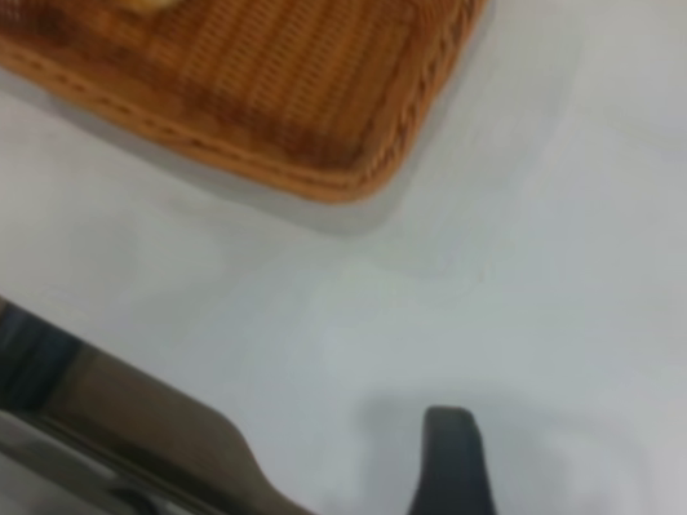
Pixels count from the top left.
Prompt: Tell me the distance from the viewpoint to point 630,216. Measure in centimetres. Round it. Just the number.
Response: 48

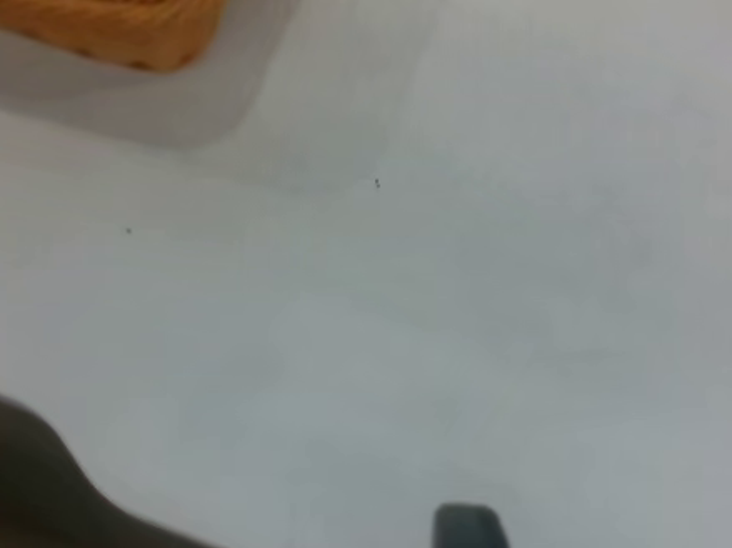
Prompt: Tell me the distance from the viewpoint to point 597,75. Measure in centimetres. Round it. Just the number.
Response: 48

